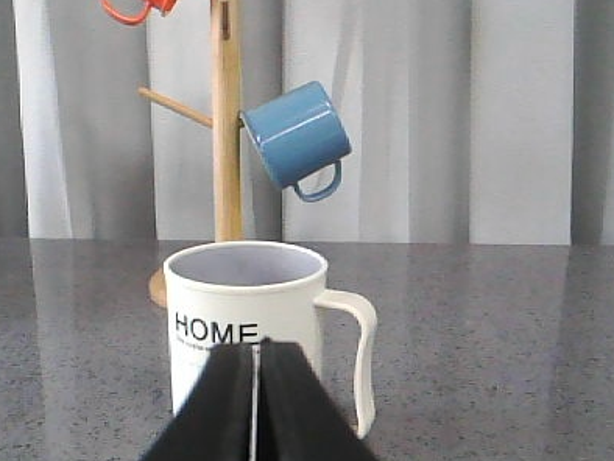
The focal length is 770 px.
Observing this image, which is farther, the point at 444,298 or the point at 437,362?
the point at 444,298

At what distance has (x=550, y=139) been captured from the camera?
76.0cm

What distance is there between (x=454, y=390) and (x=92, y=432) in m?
0.212

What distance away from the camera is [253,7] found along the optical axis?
0.746 m

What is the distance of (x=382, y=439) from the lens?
412 millimetres

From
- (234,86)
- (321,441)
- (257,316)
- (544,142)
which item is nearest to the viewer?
(321,441)

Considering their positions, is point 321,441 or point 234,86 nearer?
point 321,441

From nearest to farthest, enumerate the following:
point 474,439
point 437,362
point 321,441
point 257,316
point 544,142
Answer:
point 321,441
point 257,316
point 474,439
point 437,362
point 544,142

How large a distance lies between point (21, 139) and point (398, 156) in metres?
0.392

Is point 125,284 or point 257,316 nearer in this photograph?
point 257,316

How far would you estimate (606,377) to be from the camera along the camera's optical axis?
0.493 m

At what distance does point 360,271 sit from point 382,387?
8.57 inches

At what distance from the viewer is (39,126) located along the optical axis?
0.768 metres

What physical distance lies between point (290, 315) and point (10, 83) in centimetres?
54.8

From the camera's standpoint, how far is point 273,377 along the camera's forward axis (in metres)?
0.099

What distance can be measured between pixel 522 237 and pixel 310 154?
29.5 centimetres

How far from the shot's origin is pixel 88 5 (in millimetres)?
753

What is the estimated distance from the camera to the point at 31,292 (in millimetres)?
621

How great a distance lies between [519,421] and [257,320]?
0.175 meters

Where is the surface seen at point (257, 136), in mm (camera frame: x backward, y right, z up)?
(-587, -38, 73)

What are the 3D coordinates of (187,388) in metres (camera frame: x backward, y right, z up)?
(-0.369, -0.058, -0.076)

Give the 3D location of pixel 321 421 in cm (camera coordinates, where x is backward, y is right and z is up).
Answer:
(-8.9, 0.2, -2.2)

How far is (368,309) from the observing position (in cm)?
36.9
